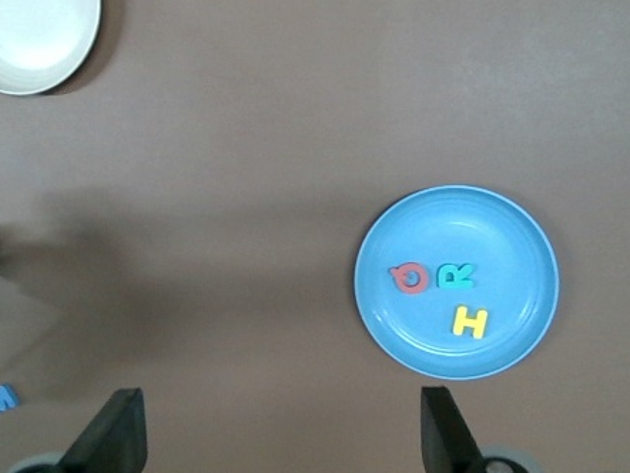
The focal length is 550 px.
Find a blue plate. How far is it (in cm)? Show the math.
Location: (456, 278)
Edges: (355, 282), (558, 282)
Size in pixels = 558 - 355 = 203 px
Physical size ≈ 19.7 cm
Distance from the camera = focal length * physical size / size in pixels = 550 * 19.7 / 203 = 53.4 cm
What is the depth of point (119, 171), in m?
0.623
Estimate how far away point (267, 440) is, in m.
0.627
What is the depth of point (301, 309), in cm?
60.2
